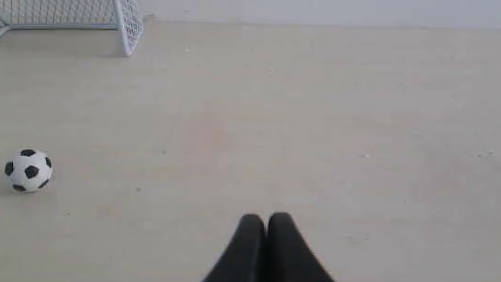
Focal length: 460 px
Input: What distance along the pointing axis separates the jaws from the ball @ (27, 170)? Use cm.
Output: 23 centimetres
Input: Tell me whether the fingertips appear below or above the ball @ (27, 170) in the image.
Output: Below
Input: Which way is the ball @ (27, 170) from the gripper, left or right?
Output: Left
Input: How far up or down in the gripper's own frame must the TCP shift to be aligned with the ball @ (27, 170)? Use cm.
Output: Down: 9 centimetres
